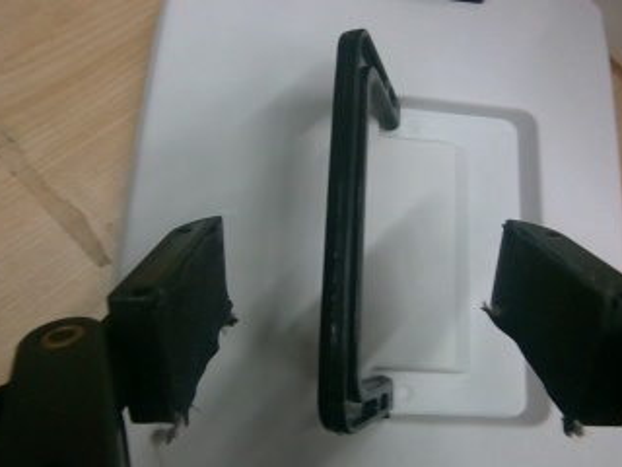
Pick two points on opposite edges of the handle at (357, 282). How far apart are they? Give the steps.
Physical span: about 10.1 cm
Edge pixels: (353, 431), (365, 30)
Span in the image = sqrt((365 - 353)^2 + (431 - 30)^2) = 401 px
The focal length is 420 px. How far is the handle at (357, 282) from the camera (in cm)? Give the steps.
Depth = focal length * physical span / span in the image = 420 * 10.1 / 401 = 10.6 cm
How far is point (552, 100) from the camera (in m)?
0.160
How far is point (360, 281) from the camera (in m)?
0.100
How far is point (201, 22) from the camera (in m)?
0.157
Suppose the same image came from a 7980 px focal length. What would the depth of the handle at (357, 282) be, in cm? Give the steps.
Depth = focal length * physical span / span in the image = 7980 * 10.1 / 401 = 201.0 cm
